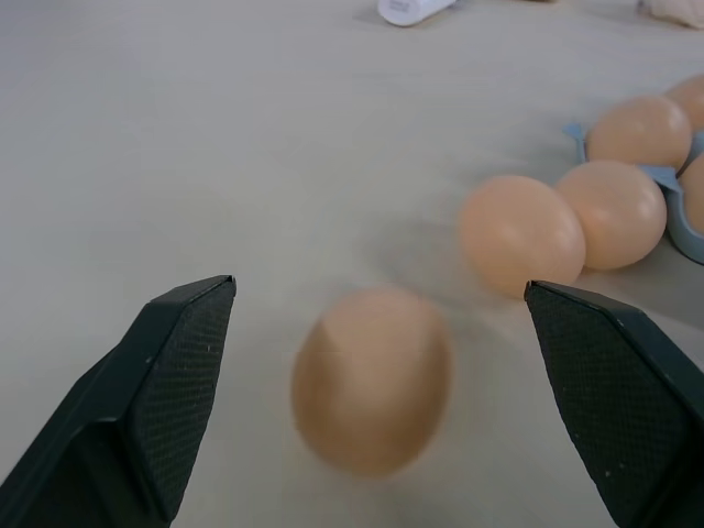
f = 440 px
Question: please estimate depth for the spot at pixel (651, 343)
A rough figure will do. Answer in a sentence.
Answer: Measured from the camera, the spot at pixel (651, 343) is 3 inches away.

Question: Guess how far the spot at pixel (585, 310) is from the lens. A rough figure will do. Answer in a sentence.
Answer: The distance between the camera and the spot at pixel (585, 310) comes out to 3 inches.

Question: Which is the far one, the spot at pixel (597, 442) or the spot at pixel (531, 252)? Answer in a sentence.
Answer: Comparing the spot at pixel (597, 442) with the spot at pixel (531, 252), the object at greater depth is the spot at pixel (531, 252).

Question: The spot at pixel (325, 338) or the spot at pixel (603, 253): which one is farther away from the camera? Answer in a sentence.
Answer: Of the spot at pixel (325, 338) and the spot at pixel (603, 253), the one farther from the camera is the spot at pixel (603, 253).

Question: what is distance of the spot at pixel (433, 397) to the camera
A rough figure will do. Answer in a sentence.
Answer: The camera is separated from the spot at pixel (433, 397) by 4 inches.

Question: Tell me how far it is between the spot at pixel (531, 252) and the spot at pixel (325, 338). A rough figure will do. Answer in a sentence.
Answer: From the spot at pixel (531, 252) to the spot at pixel (325, 338) it is 3 inches.

